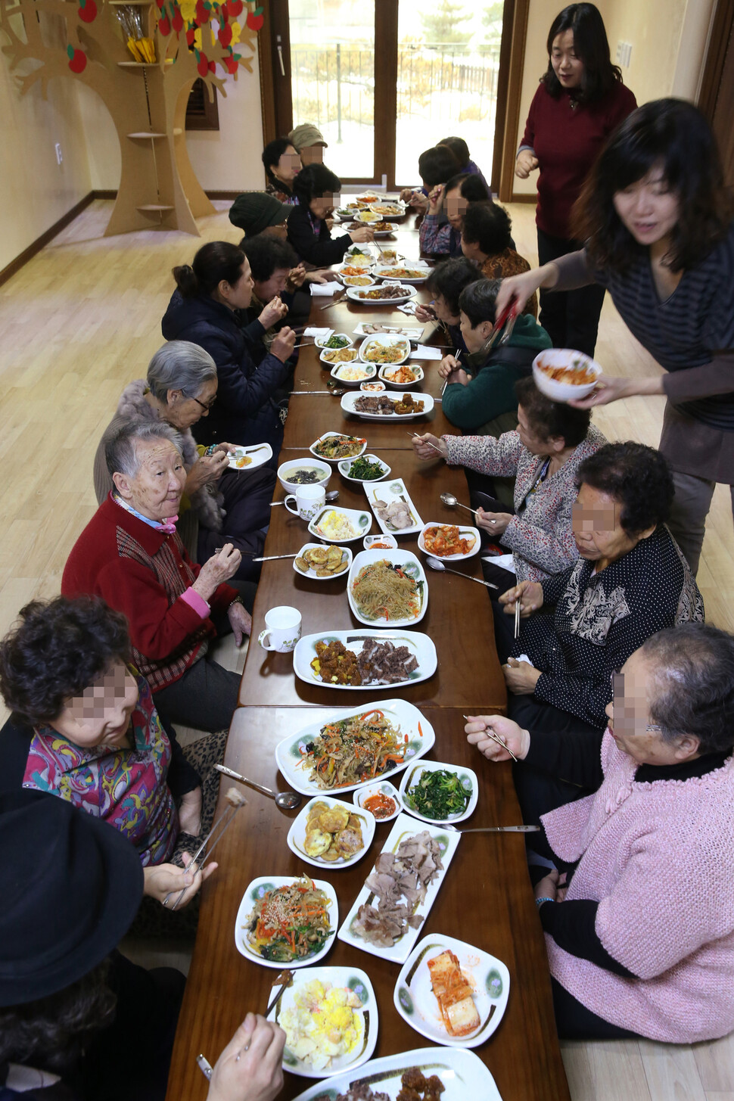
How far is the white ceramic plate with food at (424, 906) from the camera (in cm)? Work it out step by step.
Edge pixels: (432, 826), (368, 952)
Actual size across the view ≈ 26.0 cm
Size in pixels = √((432 - 368)² + (952 - 826)²) = 141 px
Focal length ≈ 790 px
Depth = focal length · actual size / size in pixels = 790 · 26.0 / 141 = 145.7 cm
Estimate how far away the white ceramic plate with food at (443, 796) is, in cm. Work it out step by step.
Edge pixels: (399, 791), (477, 791)
Actual size across the view ≈ 16.4 cm
Size in pixels = 477 - 399 = 78 px
Depth = focal length · actual size / size in pixels = 790 · 16.4 / 78 = 166.1 cm
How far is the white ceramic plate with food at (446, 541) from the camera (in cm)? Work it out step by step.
Edge pixels: (418, 538), (480, 546)
Actual size across the view ≈ 18.8 cm
Size in pixels = √((480 - 418)² + (546 - 538)²) = 63 px
Depth = focal length · actual size / size in pixels = 790 · 18.8 / 63 = 235.7 cm
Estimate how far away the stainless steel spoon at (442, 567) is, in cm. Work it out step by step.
Edge pixels: (427, 557), (496, 589)
Actual size across the view ≈ 21.8 cm
Size in pixels = √((496 - 427)² + (589 - 557)²) = 76 px
Depth = focal length · actual size / size in pixels = 790 · 21.8 / 76 = 226.6 cm
